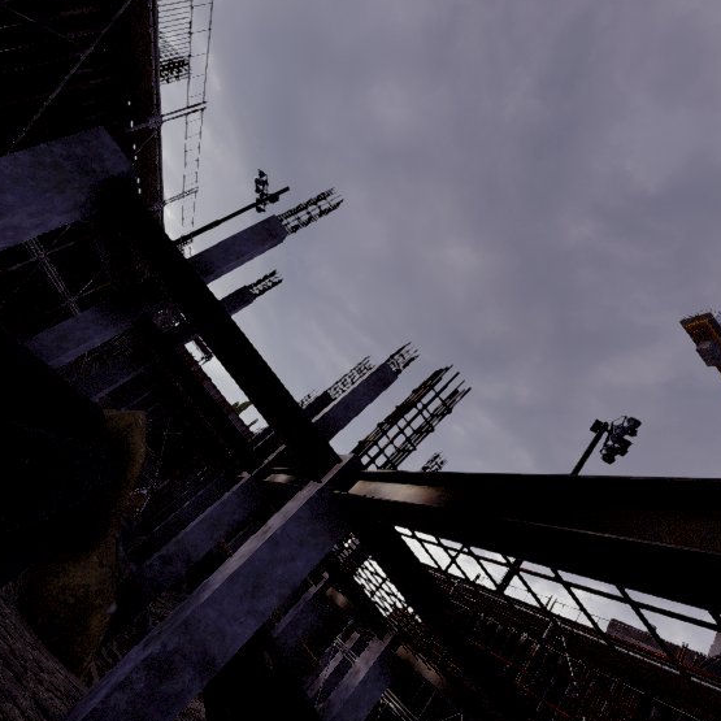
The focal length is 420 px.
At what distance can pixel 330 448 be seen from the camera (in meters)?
5.27

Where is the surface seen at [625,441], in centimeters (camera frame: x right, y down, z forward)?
(1300, 393, 2065)

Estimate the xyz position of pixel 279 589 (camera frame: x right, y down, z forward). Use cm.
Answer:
(-87, 244, 456)

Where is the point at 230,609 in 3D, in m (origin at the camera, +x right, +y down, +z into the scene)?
(-1.33, 2.53, 4.33)

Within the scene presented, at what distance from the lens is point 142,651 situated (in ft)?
13.7

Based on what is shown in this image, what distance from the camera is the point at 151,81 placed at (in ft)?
32.3

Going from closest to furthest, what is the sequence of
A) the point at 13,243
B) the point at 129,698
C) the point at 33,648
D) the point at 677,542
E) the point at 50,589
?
the point at 677,542, the point at 129,698, the point at 13,243, the point at 33,648, the point at 50,589

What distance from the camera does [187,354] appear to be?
1573 inches

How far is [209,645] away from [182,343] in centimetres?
1172

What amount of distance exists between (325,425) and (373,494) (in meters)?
5.98

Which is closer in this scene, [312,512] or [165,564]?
[312,512]

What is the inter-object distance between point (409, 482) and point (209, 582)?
2532mm

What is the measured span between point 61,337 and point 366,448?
717cm

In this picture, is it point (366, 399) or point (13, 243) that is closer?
point (13, 243)

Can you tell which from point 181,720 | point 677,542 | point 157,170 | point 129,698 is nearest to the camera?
point 677,542

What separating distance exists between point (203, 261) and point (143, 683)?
835 centimetres

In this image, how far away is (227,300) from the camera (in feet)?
49.7

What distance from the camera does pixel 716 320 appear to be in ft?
157

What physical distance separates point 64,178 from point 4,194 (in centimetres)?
58

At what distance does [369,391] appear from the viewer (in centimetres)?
1107

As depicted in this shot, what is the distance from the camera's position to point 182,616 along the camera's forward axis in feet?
14.0

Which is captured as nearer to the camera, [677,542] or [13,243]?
[677,542]

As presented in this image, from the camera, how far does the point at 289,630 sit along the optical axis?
13.6 metres
